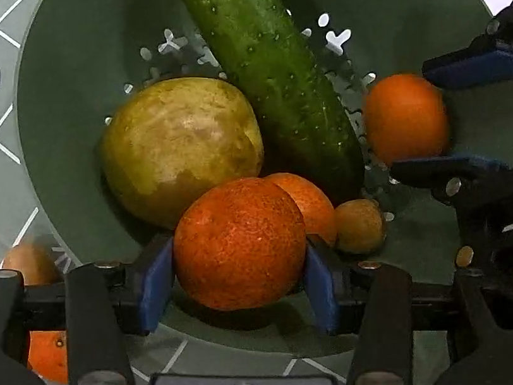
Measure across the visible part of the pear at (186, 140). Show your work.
Real size ≈ 6.6 cm
Edge pixels: (110, 190), (248, 101)
Apparent size = √((248 − 110)² + (190 − 101)²) = 164 px
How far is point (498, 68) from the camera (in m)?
0.164
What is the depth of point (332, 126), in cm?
19.8
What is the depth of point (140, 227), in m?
0.191
